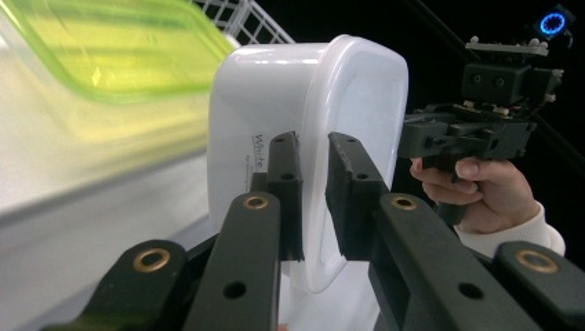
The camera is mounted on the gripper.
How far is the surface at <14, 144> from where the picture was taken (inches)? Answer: ~13.1 inches.
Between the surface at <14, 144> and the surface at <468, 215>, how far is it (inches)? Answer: ~19.8 inches.
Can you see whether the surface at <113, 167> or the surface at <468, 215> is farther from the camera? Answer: The surface at <113, 167>.
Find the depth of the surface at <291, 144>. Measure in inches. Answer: ~4.0 inches.
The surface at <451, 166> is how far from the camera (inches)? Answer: ~10.6 inches.
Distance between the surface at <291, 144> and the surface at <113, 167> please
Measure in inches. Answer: ~14.5 inches.
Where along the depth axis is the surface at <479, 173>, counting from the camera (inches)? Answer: ~9.4 inches.
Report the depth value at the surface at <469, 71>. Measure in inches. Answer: ~10.5 inches.
